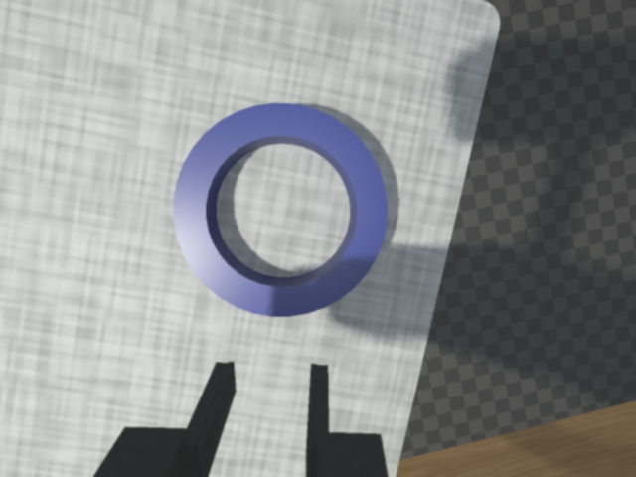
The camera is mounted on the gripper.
| the point at [602, 315] camera distance | 22.1 cm |
| the point at [49, 270] depth | 19.7 cm |
| sensor-to-point at [114, 207] distance | 19.6 cm |
| the point at [250, 53] observed depth | 19.2 cm |
